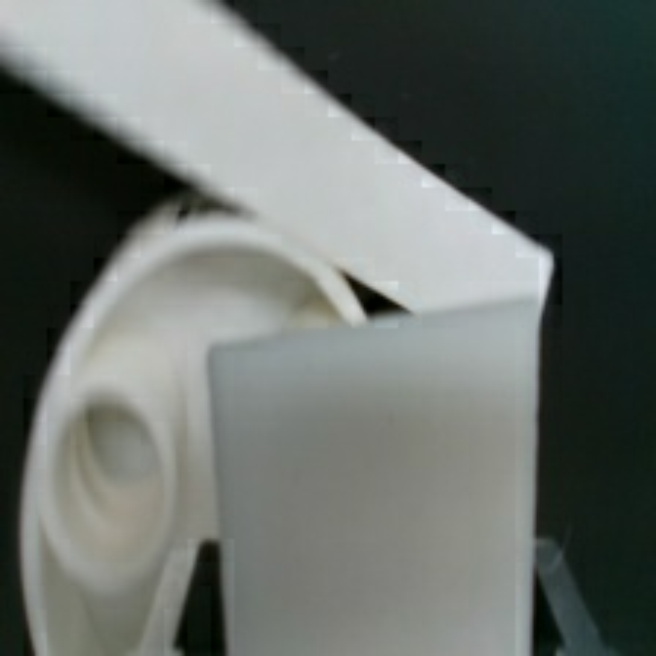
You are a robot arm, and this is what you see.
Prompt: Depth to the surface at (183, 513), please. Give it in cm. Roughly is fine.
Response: 14 cm

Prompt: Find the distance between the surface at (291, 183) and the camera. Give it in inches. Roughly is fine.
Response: 4 in

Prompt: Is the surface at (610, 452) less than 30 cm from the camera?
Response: yes

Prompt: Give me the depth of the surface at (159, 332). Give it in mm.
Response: 128 mm

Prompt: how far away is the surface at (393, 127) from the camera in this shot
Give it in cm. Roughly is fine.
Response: 14 cm

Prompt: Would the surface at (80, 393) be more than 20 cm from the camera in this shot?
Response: no

